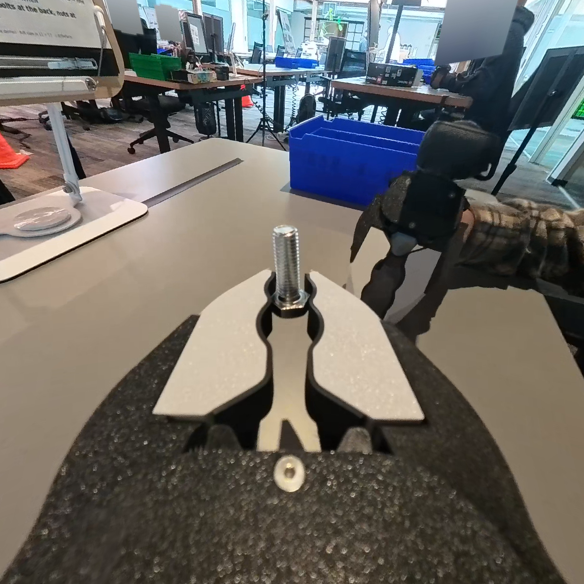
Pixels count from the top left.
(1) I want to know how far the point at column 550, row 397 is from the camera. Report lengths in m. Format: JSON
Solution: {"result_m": 0.229}
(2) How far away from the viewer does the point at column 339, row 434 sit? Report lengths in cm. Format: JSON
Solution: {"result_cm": 7.4}
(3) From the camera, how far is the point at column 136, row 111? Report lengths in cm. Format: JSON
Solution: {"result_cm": 257.1}
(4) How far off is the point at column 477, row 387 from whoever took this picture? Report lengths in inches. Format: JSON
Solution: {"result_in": 9.1}
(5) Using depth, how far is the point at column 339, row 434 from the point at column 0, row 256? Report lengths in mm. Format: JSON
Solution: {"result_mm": 426}
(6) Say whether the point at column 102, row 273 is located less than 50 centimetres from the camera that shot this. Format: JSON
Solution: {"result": true}
